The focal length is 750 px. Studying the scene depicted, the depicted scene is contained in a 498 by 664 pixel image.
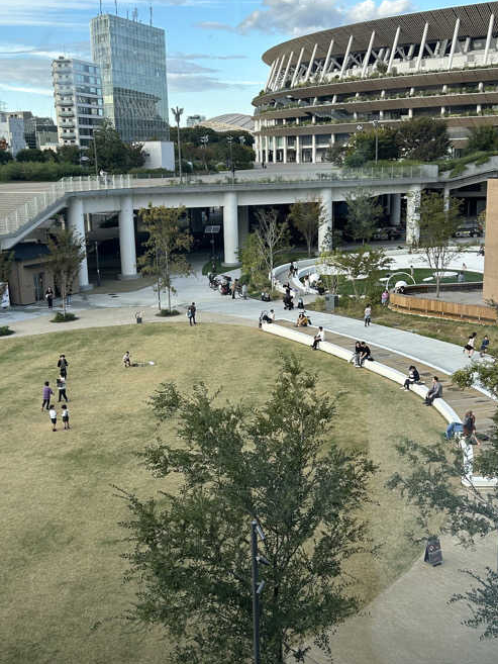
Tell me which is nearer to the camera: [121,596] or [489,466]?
[489,466]

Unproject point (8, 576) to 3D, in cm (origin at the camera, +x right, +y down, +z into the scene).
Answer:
(-533, 542, 1676)

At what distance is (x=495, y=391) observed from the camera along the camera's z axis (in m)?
13.3

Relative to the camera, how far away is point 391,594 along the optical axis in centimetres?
1588

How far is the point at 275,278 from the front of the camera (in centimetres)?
5449

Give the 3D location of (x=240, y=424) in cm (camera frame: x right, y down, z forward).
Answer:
(-13, 151, 1227)

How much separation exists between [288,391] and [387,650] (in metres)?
5.47

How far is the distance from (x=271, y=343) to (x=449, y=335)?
28.7 feet

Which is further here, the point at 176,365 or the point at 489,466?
the point at 176,365

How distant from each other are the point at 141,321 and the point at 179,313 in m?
2.78

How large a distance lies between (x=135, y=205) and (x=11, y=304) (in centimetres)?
1292

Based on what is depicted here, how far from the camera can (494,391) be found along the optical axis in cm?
1348

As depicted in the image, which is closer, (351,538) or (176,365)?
(351,538)

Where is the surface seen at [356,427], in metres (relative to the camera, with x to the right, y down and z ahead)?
(3.57, 3.17, 25.15)

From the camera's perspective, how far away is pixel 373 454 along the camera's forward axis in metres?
22.8

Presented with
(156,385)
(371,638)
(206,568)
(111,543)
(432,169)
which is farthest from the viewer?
(432,169)

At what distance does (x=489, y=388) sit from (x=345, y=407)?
1399 cm

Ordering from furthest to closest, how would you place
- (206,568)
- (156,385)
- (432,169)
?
(432,169) → (156,385) → (206,568)

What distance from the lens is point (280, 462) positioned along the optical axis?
11.3m

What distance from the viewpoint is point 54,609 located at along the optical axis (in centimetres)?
1545

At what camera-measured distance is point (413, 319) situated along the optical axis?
133 ft

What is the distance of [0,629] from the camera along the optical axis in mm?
14871

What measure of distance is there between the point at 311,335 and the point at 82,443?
16.1 meters
